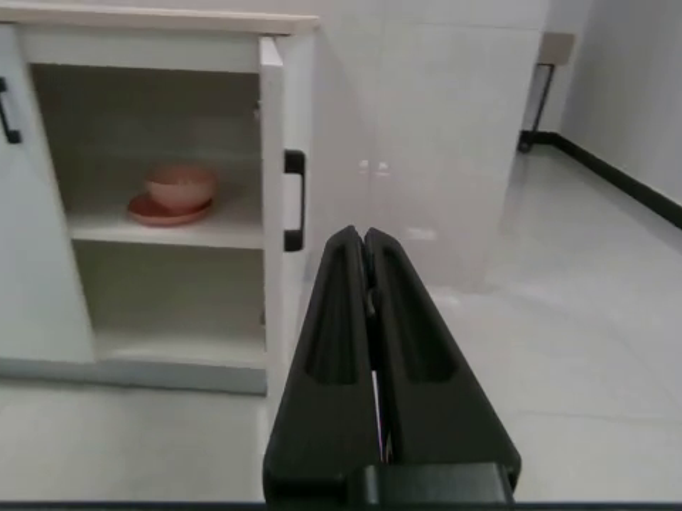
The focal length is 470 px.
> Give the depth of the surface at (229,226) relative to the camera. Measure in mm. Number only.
870
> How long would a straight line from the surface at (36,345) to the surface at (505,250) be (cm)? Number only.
145.9
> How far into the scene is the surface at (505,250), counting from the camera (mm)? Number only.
1689
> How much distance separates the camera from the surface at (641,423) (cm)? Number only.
103.8
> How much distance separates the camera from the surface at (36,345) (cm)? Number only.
97.4
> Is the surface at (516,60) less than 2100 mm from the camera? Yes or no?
yes
